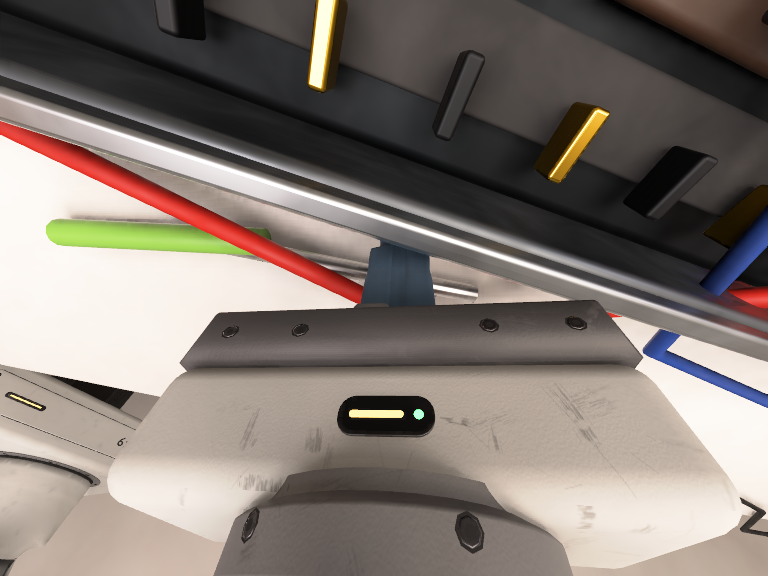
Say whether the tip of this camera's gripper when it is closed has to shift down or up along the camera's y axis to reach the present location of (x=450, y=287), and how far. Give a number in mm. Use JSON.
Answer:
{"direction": "down", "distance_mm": 30}

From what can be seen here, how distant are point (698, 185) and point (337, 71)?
191mm

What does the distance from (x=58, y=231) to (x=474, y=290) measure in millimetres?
299

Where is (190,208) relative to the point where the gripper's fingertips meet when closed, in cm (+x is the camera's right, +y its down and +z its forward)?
(-12.6, -1.7, 0.3)

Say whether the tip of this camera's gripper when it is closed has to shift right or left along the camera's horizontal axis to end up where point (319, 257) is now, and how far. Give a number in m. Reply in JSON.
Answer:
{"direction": "left", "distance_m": 0.057}

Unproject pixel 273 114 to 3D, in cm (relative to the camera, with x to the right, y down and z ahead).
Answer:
(-5.6, -8.8, 13.9)

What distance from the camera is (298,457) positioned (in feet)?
0.162

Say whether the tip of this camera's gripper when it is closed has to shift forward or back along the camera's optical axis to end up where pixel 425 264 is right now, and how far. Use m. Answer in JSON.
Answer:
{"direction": "back", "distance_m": 0.044}

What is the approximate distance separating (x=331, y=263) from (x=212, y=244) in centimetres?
8.1

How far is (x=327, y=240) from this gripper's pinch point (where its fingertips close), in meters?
0.067

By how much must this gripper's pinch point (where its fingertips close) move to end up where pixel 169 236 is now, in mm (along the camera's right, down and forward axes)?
(-157, -5, 27)

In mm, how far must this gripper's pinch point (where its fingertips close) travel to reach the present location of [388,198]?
52

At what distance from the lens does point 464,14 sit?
109 millimetres

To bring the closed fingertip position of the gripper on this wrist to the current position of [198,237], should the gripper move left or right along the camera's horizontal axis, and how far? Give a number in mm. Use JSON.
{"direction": "left", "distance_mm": 137}

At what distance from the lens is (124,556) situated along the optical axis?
2.251ft

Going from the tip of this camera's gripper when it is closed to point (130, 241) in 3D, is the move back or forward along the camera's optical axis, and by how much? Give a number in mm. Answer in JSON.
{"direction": "forward", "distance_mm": 30}

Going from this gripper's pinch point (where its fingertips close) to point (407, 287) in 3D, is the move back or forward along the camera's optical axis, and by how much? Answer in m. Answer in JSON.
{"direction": "back", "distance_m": 0.056}

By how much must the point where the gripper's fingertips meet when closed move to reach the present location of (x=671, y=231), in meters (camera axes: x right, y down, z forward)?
(0.161, -0.003, 0.003)

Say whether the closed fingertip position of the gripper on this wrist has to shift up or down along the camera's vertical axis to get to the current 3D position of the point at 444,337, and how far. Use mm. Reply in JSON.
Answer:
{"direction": "down", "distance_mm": 43}

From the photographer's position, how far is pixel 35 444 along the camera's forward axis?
1.332 feet
